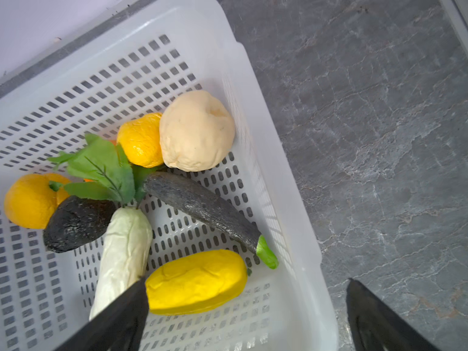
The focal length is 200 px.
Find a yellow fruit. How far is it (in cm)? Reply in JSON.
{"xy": [138, 134], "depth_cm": 20.8}
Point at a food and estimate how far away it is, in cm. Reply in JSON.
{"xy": [197, 124], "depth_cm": 18.2}
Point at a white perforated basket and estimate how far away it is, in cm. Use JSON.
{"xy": [23, 289], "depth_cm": 24.2}
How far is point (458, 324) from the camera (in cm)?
18.2
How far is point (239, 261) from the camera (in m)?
0.191
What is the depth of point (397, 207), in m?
0.202
